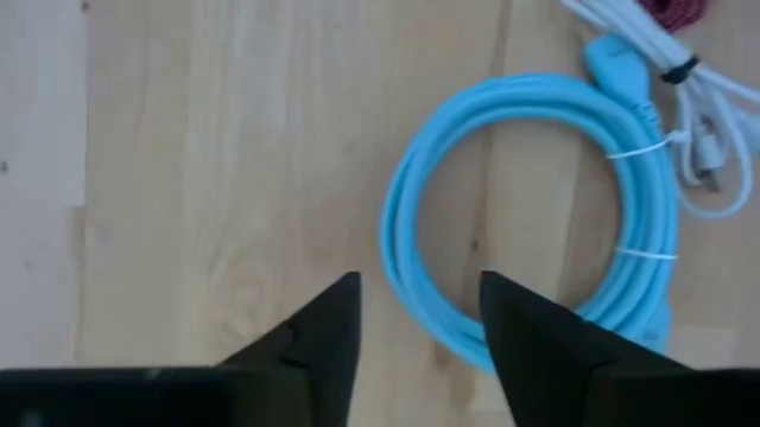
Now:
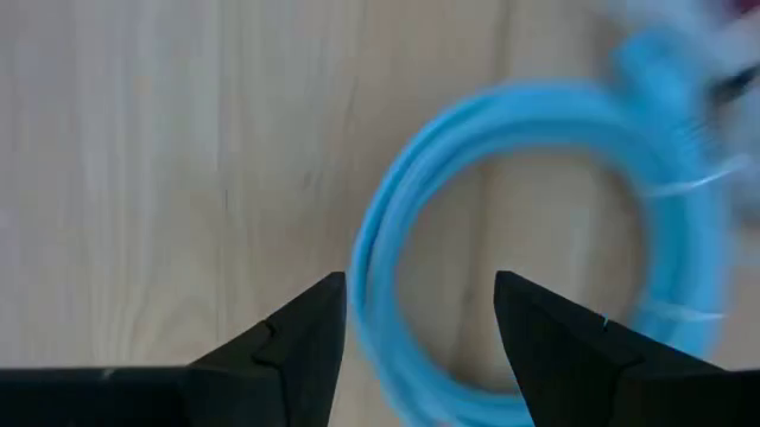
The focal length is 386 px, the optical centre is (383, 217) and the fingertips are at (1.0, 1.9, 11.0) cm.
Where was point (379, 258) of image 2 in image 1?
[402, 219]
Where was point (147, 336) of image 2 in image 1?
[221, 266]
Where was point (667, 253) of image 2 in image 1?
[634, 204]
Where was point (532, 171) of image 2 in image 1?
[524, 139]
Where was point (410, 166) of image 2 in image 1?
[427, 136]
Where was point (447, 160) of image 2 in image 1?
[455, 129]
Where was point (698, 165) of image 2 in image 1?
[652, 134]
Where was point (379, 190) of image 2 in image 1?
[404, 157]
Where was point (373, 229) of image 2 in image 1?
[397, 192]
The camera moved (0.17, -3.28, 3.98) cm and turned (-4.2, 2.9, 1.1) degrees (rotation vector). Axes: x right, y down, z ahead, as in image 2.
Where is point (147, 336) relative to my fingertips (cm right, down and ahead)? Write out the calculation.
Same point in image 1: (221, 266)
Lens distortion: small
Corrected for the turn = (221, 266) rotated by (4.2, -2.9, -1.1) degrees = (199, 242)
Parallax in y = 242 - 336 = -94 px
Pixels from centre = 242 - 217 = 25 px
Depth = (focal length * move down - pixels from centre * move ahead) / parallax = (386 * (-3.28) - 25 * 3.98) / (-94) = (-1266.08 - 99.5) / (-94) = -1365.58 / (-94) = 14.5 cm
Right of the camera = (x - centre x) * depth / focal length = (147 - 383) * 14.5 / 386 = -8.9 cm
Down from the camera = (y - centre y) * depth / focal length = (336 - 217) * 14.5 / 386 = 4.5 cm
Offset = (right, down, depth) - fingertips = (-8.9, 4.5, 14.5) - (1.0, 1.9, 11.0) = (-9.9, 2.6, 3.5) cm
If I closed now, would that point be between the fingertips? no
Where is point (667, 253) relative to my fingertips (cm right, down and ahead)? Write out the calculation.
Same point in image 1: (634, 204)
Lens distortion: small
Corrected for the turn = (634, 204) rotated by (4.2, -2.9, -1.1) degrees = (608, 172)
Parallax in y = 172 - 253 = -81 px
Pixels from centre = 172 - 217 = -45 px
Depth = (focal length * move down - pixels from centre * move ahead) / parallax = (386 * (-3.28) - (-45) * 3.98) / (-81) = (-1266.08 - (-179.1)) / (-81) = -1086.98 / (-81) = 13.4 cm
Right of the camera ≈ 10.0 cm
Down from the camera ≈ 1.3 cm
Offset = (right, down, depth) - fingertips = (10.0, 1.3, 13.4) - (1.0, 1.9, 11.0) = (9.0, -0.6, 2.4) cm
If I closed now, would that point be between the fingertips? no
